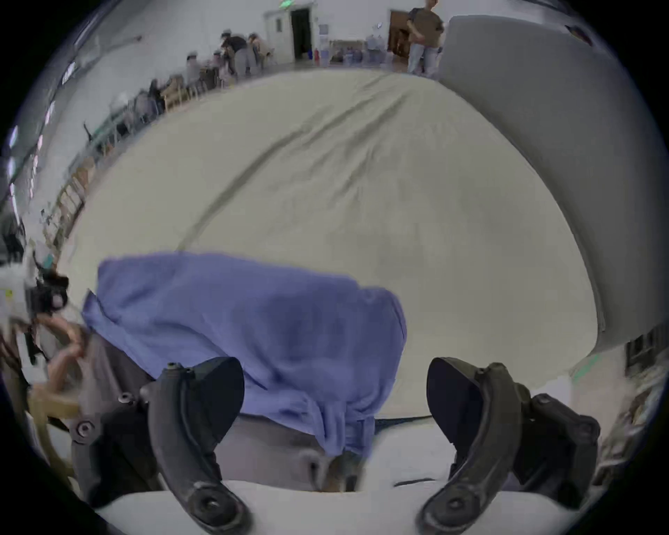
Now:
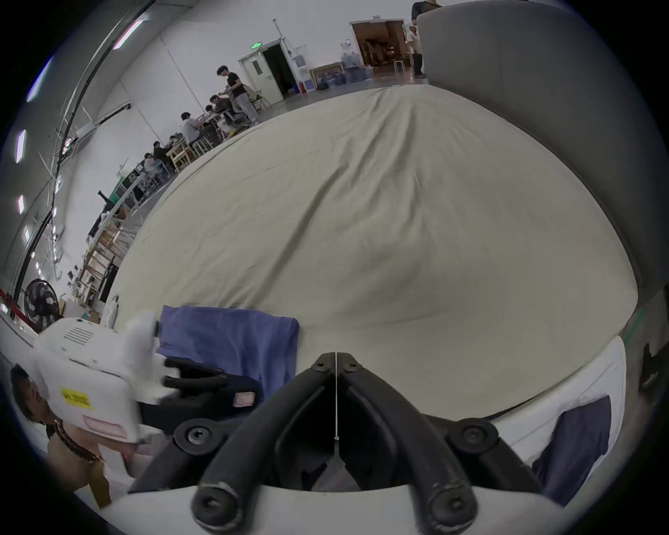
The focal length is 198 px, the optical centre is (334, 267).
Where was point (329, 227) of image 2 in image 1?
[265, 184]
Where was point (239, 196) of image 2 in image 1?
[203, 144]
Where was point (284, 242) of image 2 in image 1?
[222, 191]
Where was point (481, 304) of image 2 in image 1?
[392, 290]
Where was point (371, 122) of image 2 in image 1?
[356, 97]
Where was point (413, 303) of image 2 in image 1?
[317, 271]
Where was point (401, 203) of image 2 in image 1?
[343, 173]
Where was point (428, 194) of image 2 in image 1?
[376, 170]
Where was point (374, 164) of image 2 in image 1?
[335, 133]
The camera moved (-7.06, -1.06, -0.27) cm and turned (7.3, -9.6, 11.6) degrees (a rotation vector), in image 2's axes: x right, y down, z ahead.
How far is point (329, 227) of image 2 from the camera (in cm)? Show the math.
Match in image 1: (265, 184)
Lens distortion: too large to triangulate
Depth ≈ 31.2 cm
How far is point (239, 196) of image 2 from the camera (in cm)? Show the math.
Match in image 1: (203, 144)
Lens distortion: too large to triangulate
Depth ≈ 47.5 cm
